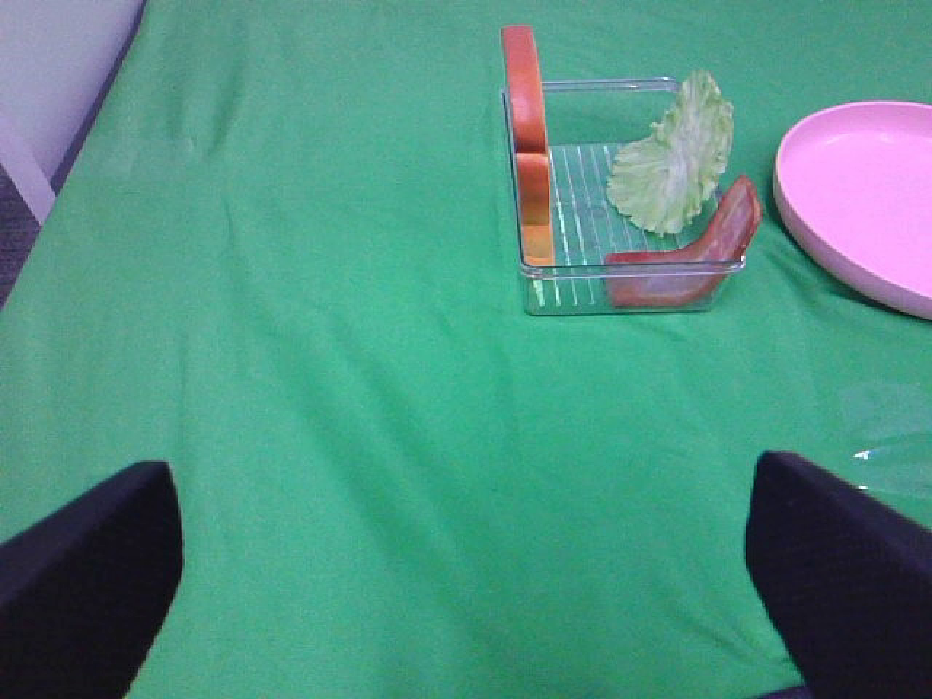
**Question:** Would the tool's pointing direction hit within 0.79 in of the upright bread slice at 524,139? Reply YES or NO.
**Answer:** NO

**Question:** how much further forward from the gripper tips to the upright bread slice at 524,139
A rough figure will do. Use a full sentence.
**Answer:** The approach depth from the fingertips to the upright bread slice at 524,139 is about 32 cm.

